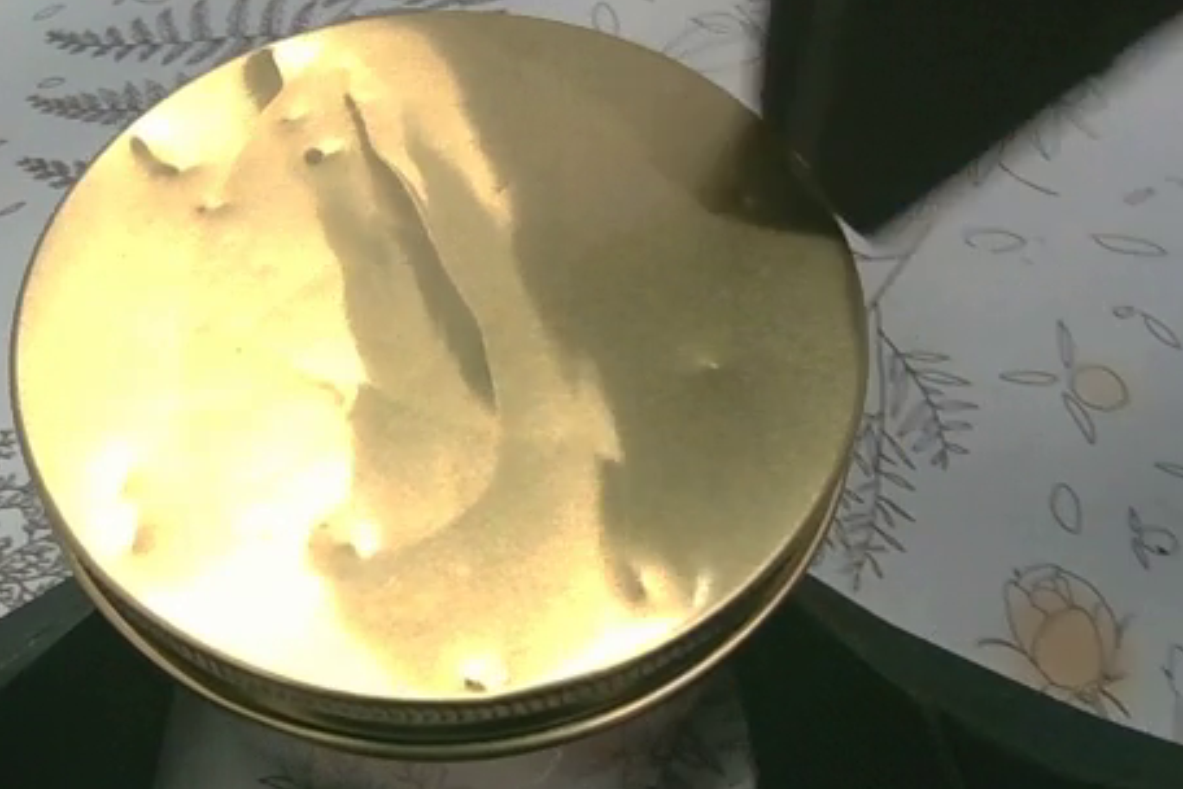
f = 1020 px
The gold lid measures eight centimetres across.
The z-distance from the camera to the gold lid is nine centimetres.
